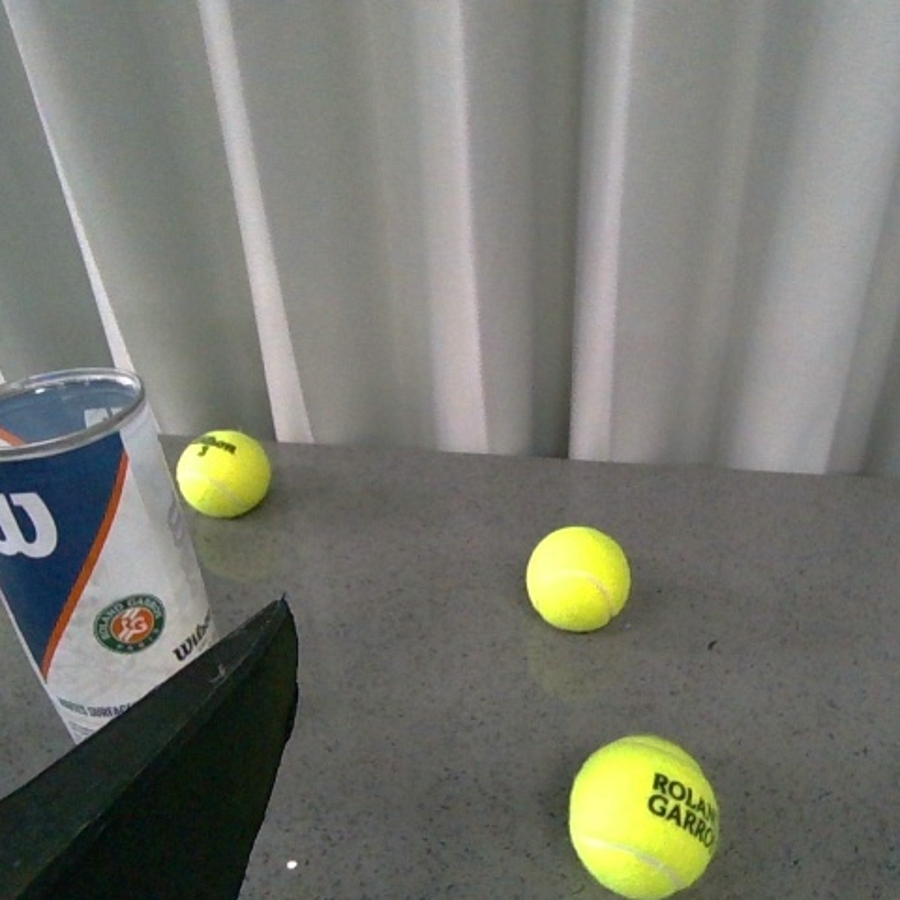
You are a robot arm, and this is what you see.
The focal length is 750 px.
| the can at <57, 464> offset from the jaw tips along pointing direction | 158 millimetres. |
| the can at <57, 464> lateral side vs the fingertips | Left. |
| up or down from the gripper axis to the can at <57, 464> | Down. |
